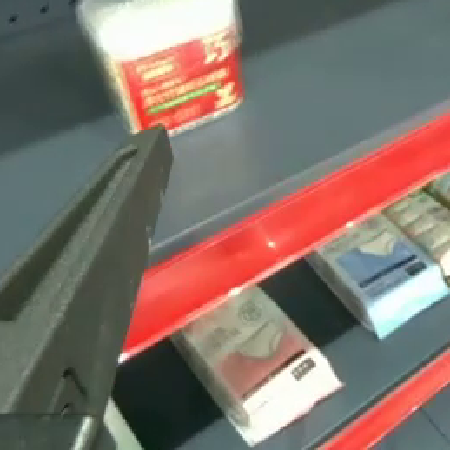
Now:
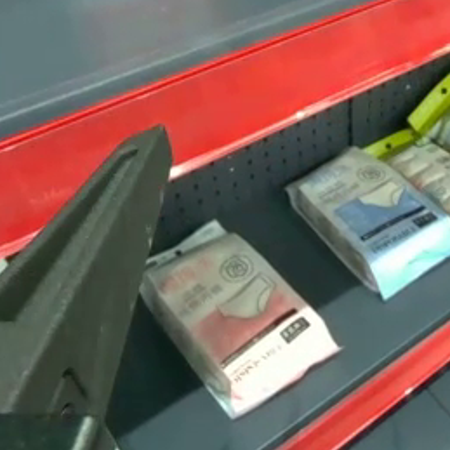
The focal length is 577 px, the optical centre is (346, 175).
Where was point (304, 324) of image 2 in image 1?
[311, 363]
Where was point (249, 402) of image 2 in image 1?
[265, 432]
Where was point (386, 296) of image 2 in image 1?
[381, 336]
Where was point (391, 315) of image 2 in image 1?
[386, 353]
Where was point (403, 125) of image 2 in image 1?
hidden
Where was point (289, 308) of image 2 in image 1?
[298, 349]
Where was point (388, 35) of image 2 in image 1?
[380, 178]
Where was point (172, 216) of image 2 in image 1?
hidden
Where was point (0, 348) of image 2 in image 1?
on the gripper
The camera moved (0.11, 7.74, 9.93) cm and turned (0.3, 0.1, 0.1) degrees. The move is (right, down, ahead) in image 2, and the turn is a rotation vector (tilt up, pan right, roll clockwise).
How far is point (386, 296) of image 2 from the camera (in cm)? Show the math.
In image 1: (381, 336)
Lens distortion: small
With the camera's turn undone = (381, 336) rotated by (-0.3, -0.1, -0.1) degrees = (380, 339)
Disparity in y = 339 − 296 = 43 px
Pixels from centre = 339 − 175 = 164 px
Depth = (focal length × move down − pixels from centre × move ahead) ÷ disparity = (577 × 7.74 − 164 × 9.93) ÷ 43 = (4465.98 − 1628.52) ÷ 43 = 2837.46 ÷ 43 = 66.0 cm
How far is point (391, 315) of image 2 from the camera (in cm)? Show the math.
In image 1: (386, 353)
Lens distortion: small
With the camera's turn undone = (386, 353) rotated by (-0.3, -0.1, -0.1) degrees = (385, 356)
Disparity in y = 356 − 315 = 41 px
Pixels from centre = 356 − 175 = 181 px
Depth = (focal length × move down − pixels from centre × move ahead) ÷ disparity = (577 × 7.74 − 181 × 9.93) ÷ 41 = (4465.98 − 1797.33) ÷ 41 = 2668.65 ÷ 41 = 65.1 cm
